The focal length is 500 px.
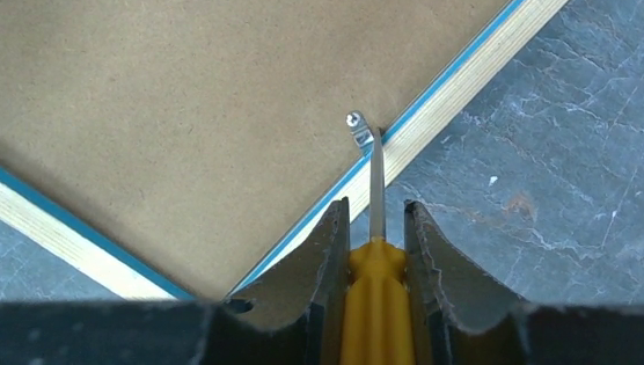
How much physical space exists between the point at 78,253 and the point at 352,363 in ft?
0.575

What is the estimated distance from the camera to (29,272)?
25.2 centimetres

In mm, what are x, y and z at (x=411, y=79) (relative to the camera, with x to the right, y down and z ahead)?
(39, -45, 213)

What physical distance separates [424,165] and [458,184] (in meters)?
0.021

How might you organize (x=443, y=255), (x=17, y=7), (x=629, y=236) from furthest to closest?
(x=629, y=236) > (x=17, y=7) > (x=443, y=255)

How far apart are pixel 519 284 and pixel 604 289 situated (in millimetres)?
51

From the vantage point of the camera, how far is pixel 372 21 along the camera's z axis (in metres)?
0.204

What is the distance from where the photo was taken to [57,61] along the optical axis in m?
0.209

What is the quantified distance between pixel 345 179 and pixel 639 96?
5.96 inches

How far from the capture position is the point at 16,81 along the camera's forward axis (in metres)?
0.212

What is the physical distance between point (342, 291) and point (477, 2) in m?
0.154

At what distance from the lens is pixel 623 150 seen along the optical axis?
0.237m

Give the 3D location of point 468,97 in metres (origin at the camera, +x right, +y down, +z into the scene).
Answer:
(0.063, -0.037, 0.209)

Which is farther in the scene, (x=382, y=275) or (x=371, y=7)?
(x=371, y=7)

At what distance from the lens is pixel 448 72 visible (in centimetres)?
20.9

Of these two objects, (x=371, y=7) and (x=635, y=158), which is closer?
(x=371, y=7)

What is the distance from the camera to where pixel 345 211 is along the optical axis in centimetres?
13.3

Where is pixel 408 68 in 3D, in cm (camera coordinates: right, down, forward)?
(3.8, -4.9, 21.1)

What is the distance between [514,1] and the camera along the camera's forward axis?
19.9cm

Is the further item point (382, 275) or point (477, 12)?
point (477, 12)

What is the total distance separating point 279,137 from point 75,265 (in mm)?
104

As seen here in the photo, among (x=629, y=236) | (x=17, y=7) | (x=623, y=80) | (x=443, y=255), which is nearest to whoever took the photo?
(x=443, y=255)

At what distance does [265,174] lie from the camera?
228mm
